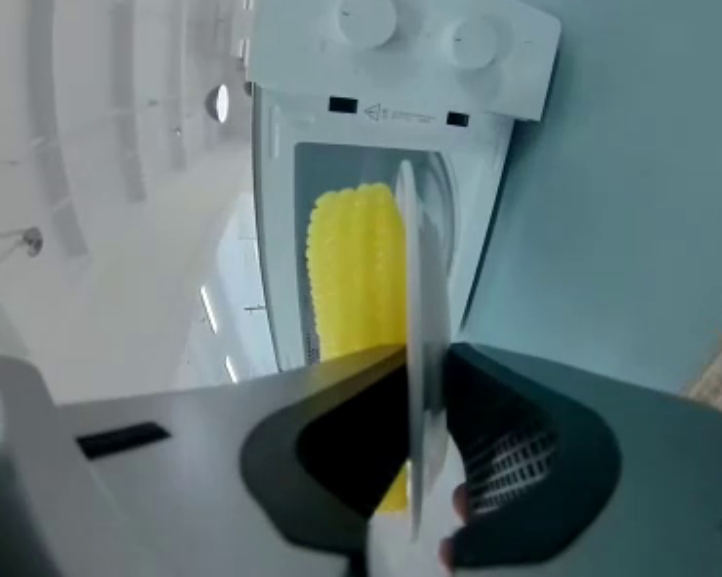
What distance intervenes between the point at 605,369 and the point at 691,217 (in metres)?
0.141

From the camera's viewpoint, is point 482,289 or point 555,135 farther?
point 482,289

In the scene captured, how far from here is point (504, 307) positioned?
321mm

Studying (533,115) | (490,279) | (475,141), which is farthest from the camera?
(490,279)

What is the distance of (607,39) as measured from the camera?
11.8cm

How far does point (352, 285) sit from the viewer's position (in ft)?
0.377

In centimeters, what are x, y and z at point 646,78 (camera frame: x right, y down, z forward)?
(18.8, -13.1, 10.3)

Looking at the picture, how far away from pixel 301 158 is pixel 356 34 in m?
0.111

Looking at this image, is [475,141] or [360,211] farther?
[475,141]

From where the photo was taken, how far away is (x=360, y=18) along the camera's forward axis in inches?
5.18

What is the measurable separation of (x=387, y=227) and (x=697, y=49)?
22.0 cm

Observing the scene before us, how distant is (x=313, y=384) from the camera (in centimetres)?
8.4

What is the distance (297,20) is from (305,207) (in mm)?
153

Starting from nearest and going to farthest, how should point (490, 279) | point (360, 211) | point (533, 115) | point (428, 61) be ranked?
point (360, 211)
point (428, 61)
point (533, 115)
point (490, 279)

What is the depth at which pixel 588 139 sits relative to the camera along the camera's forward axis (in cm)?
16.7

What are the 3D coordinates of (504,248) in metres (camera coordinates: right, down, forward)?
(0.160, -0.040, 0.306)

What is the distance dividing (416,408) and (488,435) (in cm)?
2.5

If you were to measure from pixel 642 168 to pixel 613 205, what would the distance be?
1.46 inches

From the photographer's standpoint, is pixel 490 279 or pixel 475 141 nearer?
pixel 475 141

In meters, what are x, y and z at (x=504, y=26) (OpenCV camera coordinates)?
(0.098, -0.190, 0.143)

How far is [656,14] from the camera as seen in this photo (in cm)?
7.4

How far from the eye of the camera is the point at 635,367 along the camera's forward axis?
0.547ft

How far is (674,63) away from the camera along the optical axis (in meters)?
0.080
